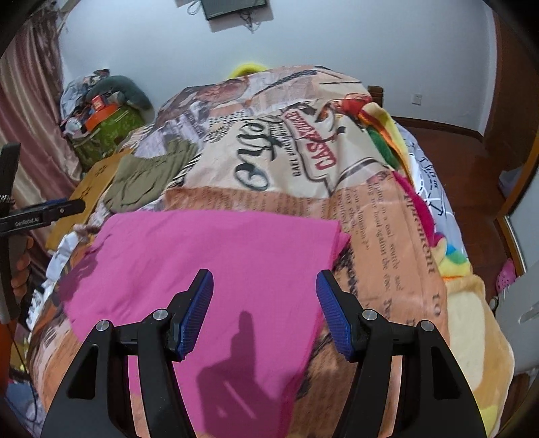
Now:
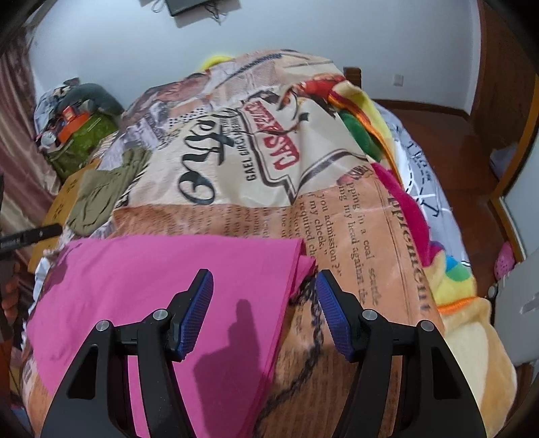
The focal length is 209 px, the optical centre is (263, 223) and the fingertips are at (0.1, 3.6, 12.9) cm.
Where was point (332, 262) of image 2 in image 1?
[362, 240]
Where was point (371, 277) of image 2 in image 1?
[391, 250]
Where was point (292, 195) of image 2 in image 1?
[330, 190]
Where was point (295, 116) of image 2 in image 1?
[333, 128]
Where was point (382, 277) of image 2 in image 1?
[400, 250]
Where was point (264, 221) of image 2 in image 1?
[307, 208]
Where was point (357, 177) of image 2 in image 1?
[381, 178]
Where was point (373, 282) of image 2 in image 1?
[393, 253]
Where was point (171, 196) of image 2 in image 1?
[229, 181]
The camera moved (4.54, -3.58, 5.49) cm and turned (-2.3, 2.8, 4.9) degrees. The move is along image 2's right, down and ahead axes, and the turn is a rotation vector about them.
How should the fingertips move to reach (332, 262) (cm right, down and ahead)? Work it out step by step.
Match in image 1: (362, 240)
Lens distortion: small
Corrected for the turn = (362, 240) rotated by (2.3, -2.8, -4.9) degrees = (350, 223)
Shift in y = 223 - 262 = -39 px
Pixels from centre = 223 - 223 = 0 px
Depth = (focal length * move down - pixels from centre * move ahead) / shift = (209 * (-3.58) - 0 * 5.49) / (-39) = (-748.22 - 0) / (-39) = -748.22 / (-39) = 19.2 cm
Right of the camera ~ 6.7 cm
Down from the camera ~ 3.8 cm
From the fingertips = (right, down, depth) - fingertips = (6.7, 3.8, 19.2) - (0.1, 3.6, 12.9) = (6.6, 0.2, 6.3) cm
Between the fingers? no
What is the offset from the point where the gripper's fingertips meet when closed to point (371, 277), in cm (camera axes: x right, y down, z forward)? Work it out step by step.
Match in image 1: (391, 250)
Lens distortion: too large to triangulate
Estimated depth ~ 15.4 cm
Right of the camera ~ 9.0 cm
Down from the camera ~ 4.5 cm
From the fingertips = (right, down, depth) - fingertips = (9.0, 4.5, 15.4) - (0.1, 3.6, 12.9) = (8.9, 0.9, 2.5) cm
Between the fingers? no
